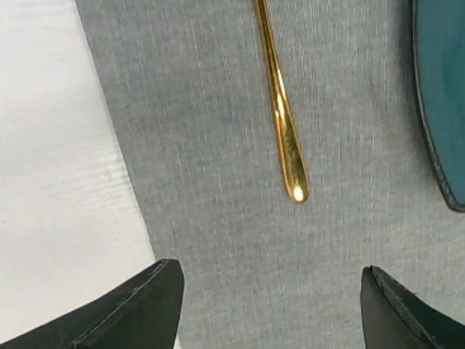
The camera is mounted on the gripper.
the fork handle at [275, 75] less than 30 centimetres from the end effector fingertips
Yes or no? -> yes
